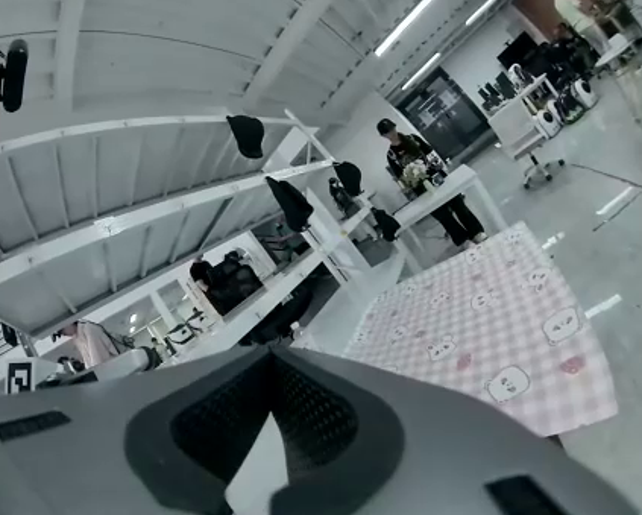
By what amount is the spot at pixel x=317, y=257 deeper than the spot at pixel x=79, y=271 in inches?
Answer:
18.5 in.
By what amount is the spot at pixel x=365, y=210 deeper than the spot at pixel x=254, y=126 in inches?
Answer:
23.3 in.
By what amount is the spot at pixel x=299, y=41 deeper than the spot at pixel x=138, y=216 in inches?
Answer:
46.8 in.
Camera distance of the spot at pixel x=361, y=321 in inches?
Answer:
38.7 in.
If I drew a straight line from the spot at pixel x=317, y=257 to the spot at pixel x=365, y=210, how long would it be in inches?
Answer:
29.1 in.
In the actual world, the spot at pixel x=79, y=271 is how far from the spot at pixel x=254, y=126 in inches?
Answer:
37.5 in.
